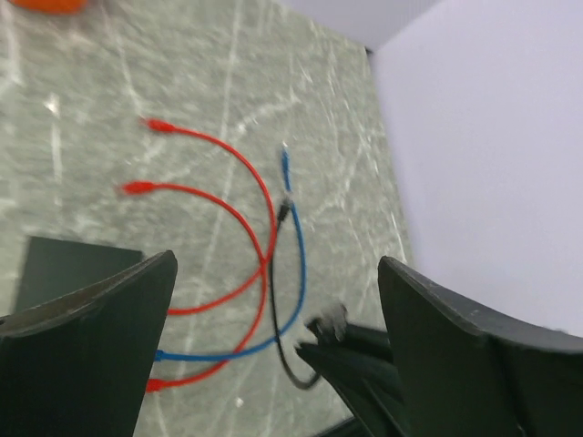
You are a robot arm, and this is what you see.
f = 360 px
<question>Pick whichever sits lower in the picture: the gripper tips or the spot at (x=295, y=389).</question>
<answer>The spot at (x=295, y=389).</answer>
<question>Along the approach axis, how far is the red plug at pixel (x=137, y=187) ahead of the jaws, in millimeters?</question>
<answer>202mm.</answer>
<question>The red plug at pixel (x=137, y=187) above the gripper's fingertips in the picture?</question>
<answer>Yes.</answer>
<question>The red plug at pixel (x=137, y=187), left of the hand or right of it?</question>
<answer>Left.</answer>
